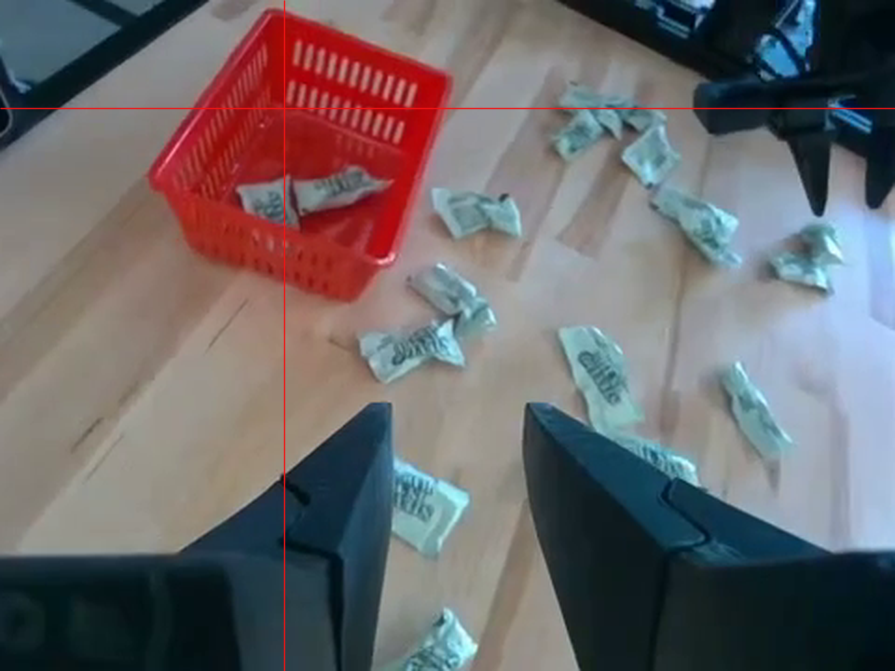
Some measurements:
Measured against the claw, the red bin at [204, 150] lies left.
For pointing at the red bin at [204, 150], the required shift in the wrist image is up.
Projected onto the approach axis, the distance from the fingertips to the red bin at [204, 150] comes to 8.5 inches.
